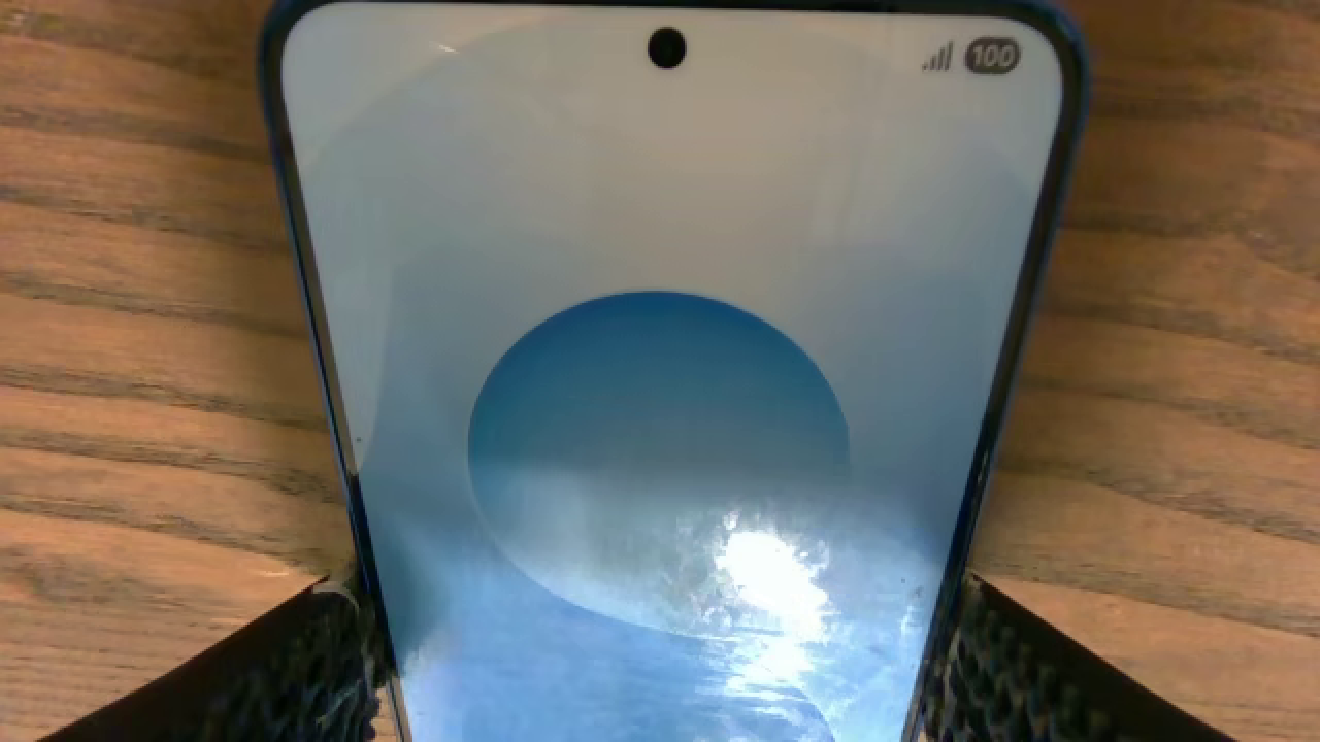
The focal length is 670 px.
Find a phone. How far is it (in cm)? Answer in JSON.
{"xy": [671, 215], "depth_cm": 6.4}
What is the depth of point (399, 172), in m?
0.064
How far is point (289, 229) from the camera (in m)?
0.074
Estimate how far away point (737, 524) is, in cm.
8.0
